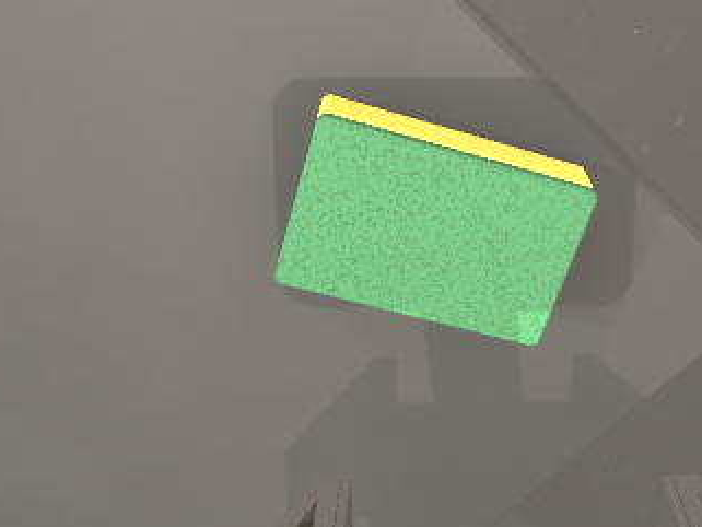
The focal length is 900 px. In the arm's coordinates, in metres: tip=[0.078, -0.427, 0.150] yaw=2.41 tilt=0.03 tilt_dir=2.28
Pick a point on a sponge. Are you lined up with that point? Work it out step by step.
Sponge: at (434, 221)
Going straight down, the gripper lands at: (448, 111)
Offset right in the picture ≈ -0.006 m
Offset up in the picture ≈ -0.028 m
Picture right, in the arm's axes = (cos(yaw), sin(yaw)) = (cos(2.41), sin(2.41)) = (-0.744, 0.668)
Picture up, in the arm's axes = (-sin(yaw), cos(yaw)) = (-0.668, -0.744)
Move = offset right × picture right + offset up × picture up = -0.006 × (-0.744, 0.668) + (-0.028) × (-0.668, -0.744) = (0.023, 0.017) m
Target = tip + move = (0.078, -0.427) + (0.023, 0.017) = (0.101, -0.410) m
Length of the move = √(0.023² + 0.017²) = 0.029 m
Lined up (within 0.02 m)? 0.029 ≥ 0.02, so no
